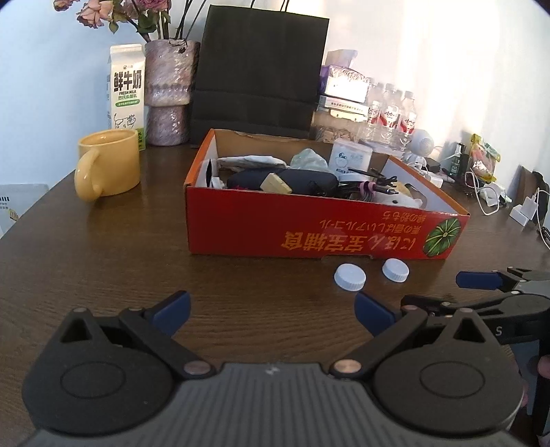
| camera-nearest of the red cardboard box at pixel (x=308, y=230) and the spot at (x=413, y=68) | The red cardboard box at pixel (x=308, y=230). |
| distance camera to the yellow mug at pixel (x=107, y=165) | 284 millimetres. |
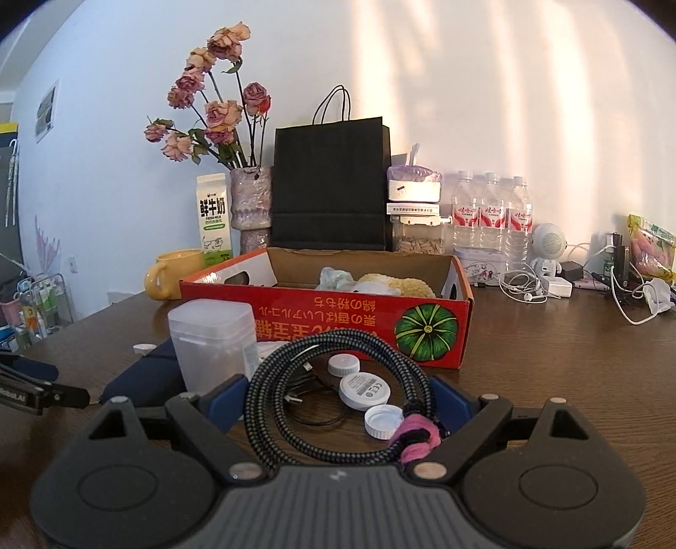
| camera-nearest of the spot at (x=219, y=62) and the spot at (x=80, y=197) | The spot at (x=219, y=62). |
| distance camera to the spot at (x=230, y=340) | 206 millimetres. |
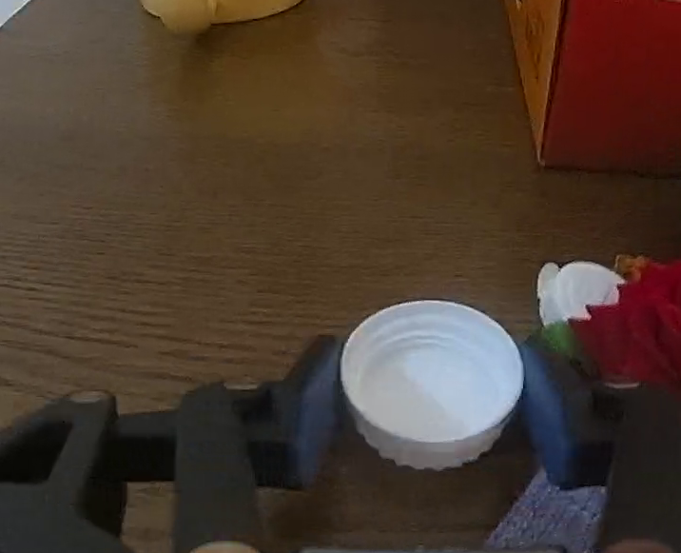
| camera-nearest of the spot at (x=13, y=319) and the purple cloth bag at pixel (x=554, y=513) | The purple cloth bag at pixel (x=554, y=513). |
| distance camera to the wooden table at pixel (x=154, y=189) | 242 millimetres. |
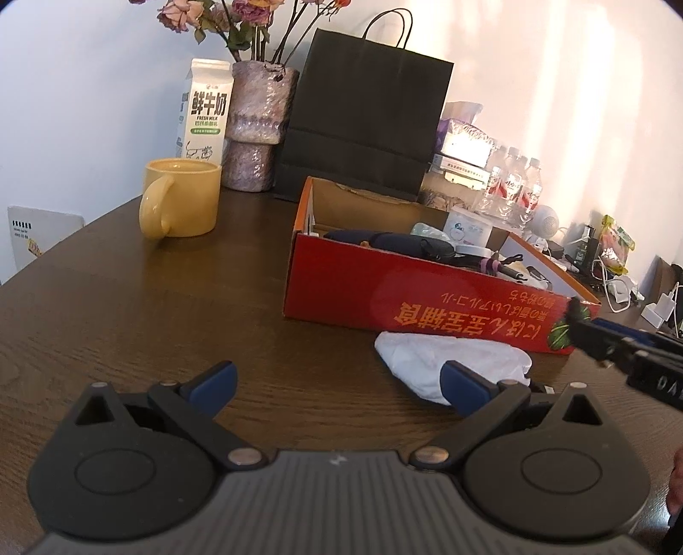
| camera-nearest of the spot at (x=123, y=71) and the crumpled white tissue at pixel (x=422, y=363) | The crumpled white tissue at pixel (x=422, y=363). |
| distance camera to the spot at (x=343, y=447) | 158 millimetres. |
